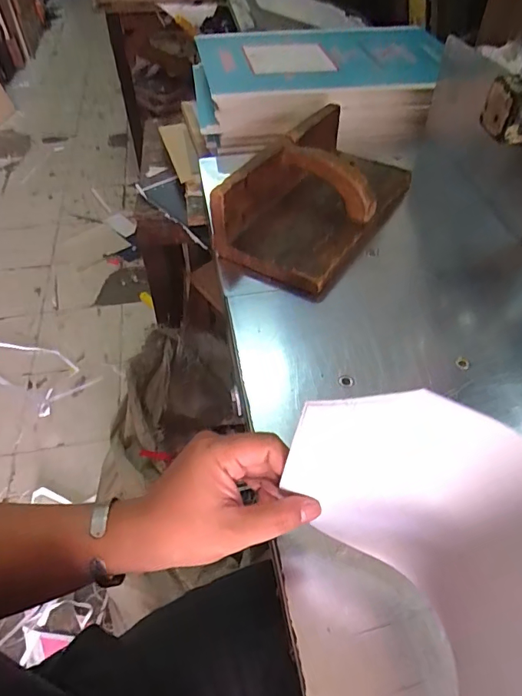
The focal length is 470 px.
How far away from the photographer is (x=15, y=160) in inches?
84.77

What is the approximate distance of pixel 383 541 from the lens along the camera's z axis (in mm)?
340

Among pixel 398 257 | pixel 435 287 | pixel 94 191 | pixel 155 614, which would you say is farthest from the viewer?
pixel 94 191

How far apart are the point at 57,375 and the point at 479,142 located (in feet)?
4.271

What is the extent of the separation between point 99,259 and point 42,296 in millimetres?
266

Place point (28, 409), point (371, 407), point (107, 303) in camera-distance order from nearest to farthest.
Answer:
point (371, 407) → point (28, 409) → point (107, 303)

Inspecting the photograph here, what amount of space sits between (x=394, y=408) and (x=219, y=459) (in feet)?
0.453

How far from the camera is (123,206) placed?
2118 millimetres

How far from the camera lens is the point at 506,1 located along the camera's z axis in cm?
62.3

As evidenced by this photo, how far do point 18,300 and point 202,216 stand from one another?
1167mm

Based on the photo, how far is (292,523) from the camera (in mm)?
322

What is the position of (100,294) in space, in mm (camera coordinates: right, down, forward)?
(-608, -202, 1765)

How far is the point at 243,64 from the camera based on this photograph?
3.111 feet

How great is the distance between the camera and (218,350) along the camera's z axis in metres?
1.019

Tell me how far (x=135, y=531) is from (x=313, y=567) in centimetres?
18.9

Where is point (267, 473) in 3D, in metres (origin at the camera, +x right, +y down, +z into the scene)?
(0.005, 0.092, 0.343)

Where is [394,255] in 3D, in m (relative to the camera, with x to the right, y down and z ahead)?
(0.180, -0.125, 0.629)

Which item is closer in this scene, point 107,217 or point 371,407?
point 371,407

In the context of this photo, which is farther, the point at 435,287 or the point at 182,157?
the point at 182,157

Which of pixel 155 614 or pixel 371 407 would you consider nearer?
pixel 371 407

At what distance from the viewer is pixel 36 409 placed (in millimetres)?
1424

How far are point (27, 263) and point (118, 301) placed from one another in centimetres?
42.0

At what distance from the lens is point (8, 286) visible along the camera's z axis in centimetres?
177.0
